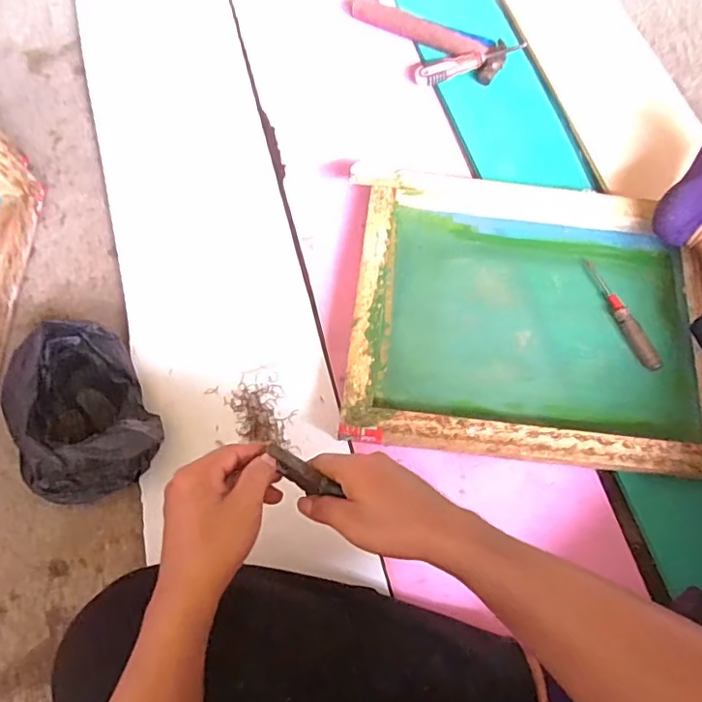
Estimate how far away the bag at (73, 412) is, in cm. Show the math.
Edges: (82, 321), (82, 504)
Actual span ~ 20.5 cm
Span in pixels = 504 - 321 = 183 px
Focal length ~ 540 px
Distance = focal length * actual span / span in pixels = 540 * 20.5 / 183 = 60.5 cm
